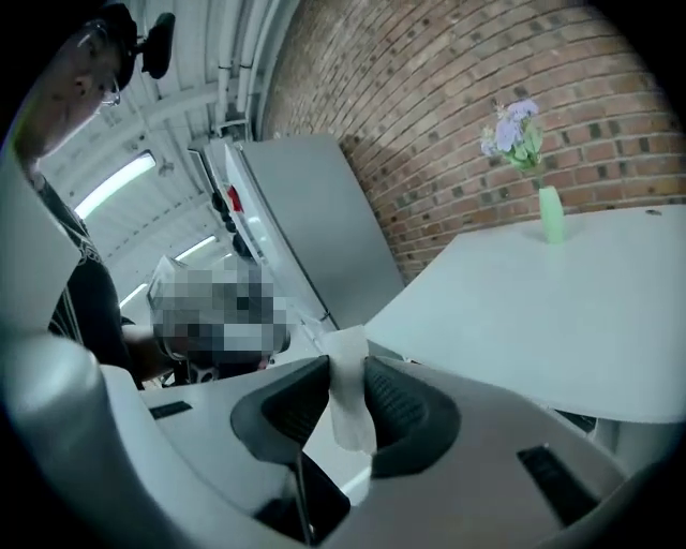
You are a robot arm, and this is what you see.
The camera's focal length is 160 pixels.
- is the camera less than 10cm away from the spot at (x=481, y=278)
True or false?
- False.
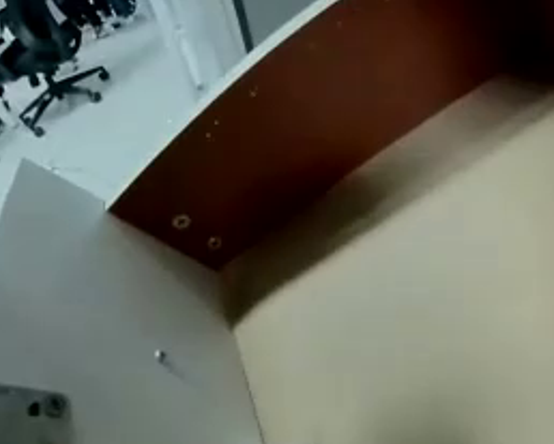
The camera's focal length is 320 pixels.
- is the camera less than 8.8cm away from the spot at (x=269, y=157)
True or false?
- False.
